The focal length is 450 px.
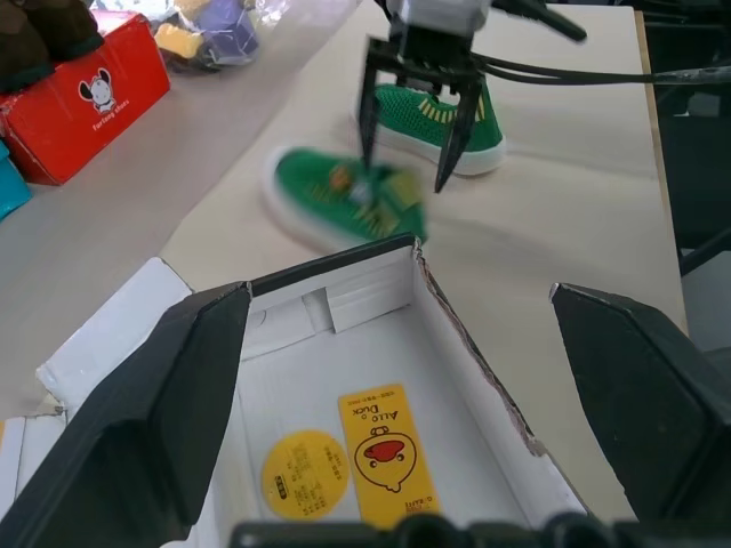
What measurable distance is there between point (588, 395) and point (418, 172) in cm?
31.4

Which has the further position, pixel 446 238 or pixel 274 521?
pixel 446 238

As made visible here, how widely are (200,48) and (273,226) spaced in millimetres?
286

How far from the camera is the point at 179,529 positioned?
7.3 centimetres

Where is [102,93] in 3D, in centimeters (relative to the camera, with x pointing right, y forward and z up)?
(-24.9, 42.7, 17.4)

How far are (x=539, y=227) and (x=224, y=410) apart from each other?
296 millimetres

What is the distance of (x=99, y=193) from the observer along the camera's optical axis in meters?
0.40

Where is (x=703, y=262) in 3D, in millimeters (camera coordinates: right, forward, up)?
(602, 794, 24)

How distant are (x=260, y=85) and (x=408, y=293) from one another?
1.133 feet

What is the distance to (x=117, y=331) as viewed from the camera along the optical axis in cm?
23.6

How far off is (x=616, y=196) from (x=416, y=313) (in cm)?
19.2

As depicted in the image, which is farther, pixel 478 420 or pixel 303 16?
pixel 303 16

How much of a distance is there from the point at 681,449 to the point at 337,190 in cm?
31.9

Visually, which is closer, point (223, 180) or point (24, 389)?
point (24, 389)

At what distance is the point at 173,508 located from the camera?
0.227ft

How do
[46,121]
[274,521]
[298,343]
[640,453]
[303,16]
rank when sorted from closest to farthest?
[640,453], [274,521], [298,343], [46,121], [303,16]

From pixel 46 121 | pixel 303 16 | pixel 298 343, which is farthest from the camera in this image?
pixel 303 16

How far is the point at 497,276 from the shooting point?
300mm

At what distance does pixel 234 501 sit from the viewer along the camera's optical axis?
0.722 feet

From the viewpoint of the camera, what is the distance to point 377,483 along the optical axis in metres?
0.22

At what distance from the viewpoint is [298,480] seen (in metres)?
0.23

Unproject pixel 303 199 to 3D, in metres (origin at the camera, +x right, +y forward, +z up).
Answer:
(-0.049, 0.366, 0.061)

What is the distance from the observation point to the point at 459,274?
30.4cm
